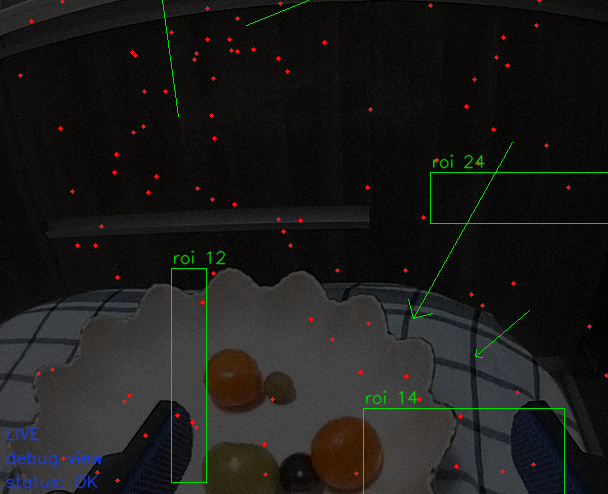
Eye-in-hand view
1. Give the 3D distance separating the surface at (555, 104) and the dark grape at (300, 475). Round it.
Approx. 60 centimetres.
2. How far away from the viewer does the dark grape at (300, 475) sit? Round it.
Approx. 27 centimetres.
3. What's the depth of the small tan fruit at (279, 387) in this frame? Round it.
Approx. 34 centimetres.
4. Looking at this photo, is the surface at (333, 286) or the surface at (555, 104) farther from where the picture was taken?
The surface at (555, 104).
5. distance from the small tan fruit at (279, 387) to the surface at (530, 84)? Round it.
Approx. 54 centimetres.
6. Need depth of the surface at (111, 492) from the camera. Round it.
Approx. 8 centimetres.
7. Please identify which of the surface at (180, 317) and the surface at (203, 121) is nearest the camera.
The surface at (180, 317).
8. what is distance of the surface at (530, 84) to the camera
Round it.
Approx. 59 centimetres.
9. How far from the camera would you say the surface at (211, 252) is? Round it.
Approx. 79 centimetres.
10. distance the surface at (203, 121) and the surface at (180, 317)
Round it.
Approx. 38 centimetres.
